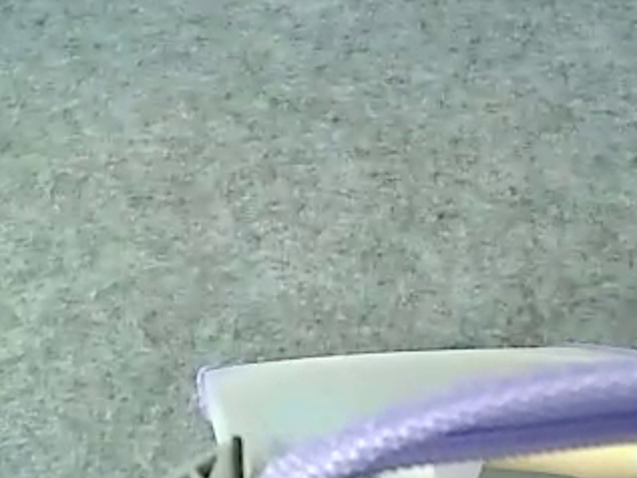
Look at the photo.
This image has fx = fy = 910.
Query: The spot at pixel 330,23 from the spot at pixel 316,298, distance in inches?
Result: 5.1 inches
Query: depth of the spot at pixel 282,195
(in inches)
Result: 13.8 inches
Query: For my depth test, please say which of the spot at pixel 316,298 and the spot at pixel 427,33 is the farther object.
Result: the spot at pixel 427,33
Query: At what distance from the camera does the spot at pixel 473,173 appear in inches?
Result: 13.9 inches
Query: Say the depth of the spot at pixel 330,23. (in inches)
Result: 15.5 inches
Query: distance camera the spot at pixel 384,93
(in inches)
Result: 14.8 inches
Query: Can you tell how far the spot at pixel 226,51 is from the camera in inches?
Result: 15.3 inches
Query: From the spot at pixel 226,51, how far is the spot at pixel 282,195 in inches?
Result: 3.0 inches
